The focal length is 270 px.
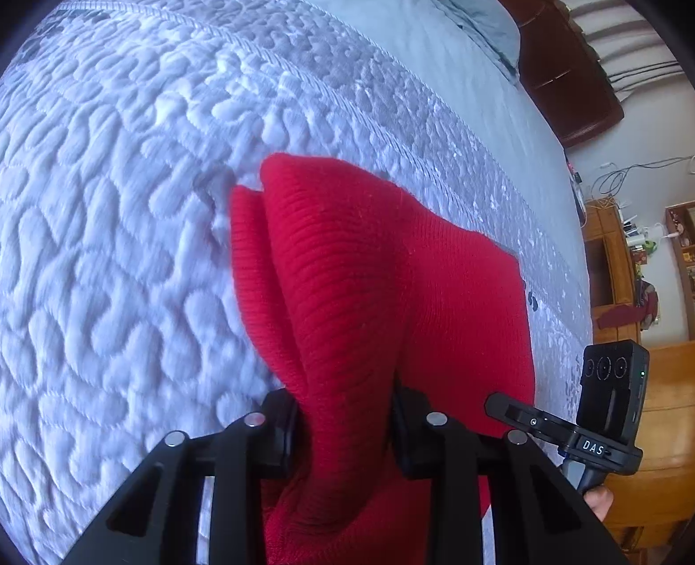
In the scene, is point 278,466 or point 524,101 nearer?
point 278,466

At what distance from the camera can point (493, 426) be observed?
0.150 m

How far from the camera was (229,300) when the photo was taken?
0.362 feet

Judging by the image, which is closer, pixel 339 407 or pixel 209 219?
pixel 339 407

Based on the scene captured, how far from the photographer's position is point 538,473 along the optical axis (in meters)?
0.048

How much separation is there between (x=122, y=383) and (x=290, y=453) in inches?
2.93

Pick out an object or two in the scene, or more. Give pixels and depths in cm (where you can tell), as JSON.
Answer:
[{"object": "dark wooden headboard", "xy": [563, 71]}, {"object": "bed", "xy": [123, 218], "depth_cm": 8.6}]

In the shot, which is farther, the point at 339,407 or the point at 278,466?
the point at 339,407

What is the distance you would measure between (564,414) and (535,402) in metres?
0.177

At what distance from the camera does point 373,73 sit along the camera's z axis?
211mm

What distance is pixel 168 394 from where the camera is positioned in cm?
8.7

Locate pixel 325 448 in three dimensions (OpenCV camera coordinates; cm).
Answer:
(-0.7, 5.5, 7.9)

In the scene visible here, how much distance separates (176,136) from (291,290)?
101 millimetres

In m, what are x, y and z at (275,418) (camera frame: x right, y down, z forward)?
(-0.024, 0.044, 0.079)

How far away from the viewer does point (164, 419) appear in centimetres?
8.3

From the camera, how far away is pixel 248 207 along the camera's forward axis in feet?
0.358

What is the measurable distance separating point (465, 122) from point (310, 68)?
248mm

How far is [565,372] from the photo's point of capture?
372mm
